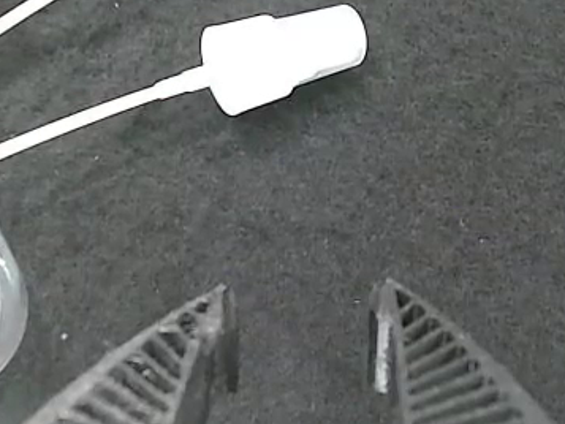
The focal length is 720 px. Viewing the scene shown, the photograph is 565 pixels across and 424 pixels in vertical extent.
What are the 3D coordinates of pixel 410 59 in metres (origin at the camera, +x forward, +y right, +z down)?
(0.208, 0.037, -0.045)

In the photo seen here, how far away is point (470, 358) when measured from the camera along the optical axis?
0.334 feet

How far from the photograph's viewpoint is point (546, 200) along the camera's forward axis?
0.660 feet

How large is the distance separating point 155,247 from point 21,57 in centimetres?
6.2

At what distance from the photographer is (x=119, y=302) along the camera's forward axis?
0.17 m

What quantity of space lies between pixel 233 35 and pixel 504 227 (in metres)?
0.09

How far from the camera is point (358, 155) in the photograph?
0.20 meters

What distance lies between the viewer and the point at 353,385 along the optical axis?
0.18 meters

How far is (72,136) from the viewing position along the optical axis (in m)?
0.18

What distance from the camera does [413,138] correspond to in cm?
20.0

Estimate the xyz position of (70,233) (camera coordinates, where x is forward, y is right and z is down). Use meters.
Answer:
(0.176, -0.051, 0.005)

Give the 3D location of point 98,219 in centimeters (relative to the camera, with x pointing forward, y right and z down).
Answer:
(17.8, -4.5, 0.2)

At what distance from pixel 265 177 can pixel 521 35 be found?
9.4 centimetres

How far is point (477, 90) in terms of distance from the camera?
0.685ft

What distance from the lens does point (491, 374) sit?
0.321ft

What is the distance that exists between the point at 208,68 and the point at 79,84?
0.114 feet

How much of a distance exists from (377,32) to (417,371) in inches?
5.22
